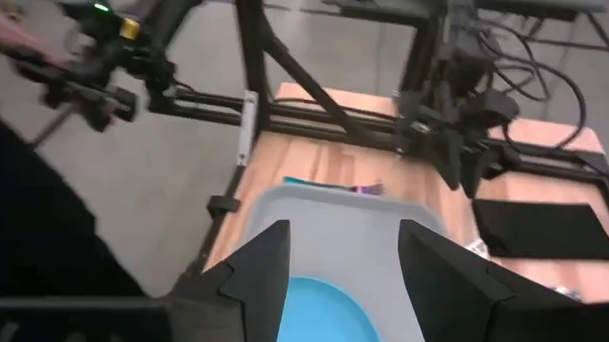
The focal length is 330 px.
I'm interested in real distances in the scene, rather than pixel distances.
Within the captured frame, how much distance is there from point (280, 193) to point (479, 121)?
14.27 inches

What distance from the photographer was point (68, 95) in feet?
1.74

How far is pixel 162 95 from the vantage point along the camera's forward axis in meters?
0.76

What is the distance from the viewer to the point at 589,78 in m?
2.44

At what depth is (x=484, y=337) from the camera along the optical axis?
0.06 m

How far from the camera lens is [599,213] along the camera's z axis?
0.63 metres

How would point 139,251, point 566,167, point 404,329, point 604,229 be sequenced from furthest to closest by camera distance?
point 139,251 → point 566,167 → point 604,229 → point 404,329

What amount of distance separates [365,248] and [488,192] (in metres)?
0.30

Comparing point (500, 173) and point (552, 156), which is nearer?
point (500, 173)

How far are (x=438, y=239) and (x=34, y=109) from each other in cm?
268.9

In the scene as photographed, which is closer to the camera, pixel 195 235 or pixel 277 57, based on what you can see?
pixel 277 57

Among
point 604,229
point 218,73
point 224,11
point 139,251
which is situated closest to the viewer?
point 604,229

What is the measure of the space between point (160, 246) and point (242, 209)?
0.96 metres

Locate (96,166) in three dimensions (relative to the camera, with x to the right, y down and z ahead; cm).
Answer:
(-106.3, -2.0, 168.5)

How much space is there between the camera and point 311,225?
23.74 inches

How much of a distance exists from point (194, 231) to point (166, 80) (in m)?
0.88

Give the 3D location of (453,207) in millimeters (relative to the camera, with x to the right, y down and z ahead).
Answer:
(295, 72, 636)

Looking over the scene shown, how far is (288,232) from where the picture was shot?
0.327 ft

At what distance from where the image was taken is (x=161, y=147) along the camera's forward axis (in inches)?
69.51

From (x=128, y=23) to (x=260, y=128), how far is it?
0.32m

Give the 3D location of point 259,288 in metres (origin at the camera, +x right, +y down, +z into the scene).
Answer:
(-0.009, 0.024, 0.067)

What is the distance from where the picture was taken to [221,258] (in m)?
0.56

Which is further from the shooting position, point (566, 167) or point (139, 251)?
point (139, 251)
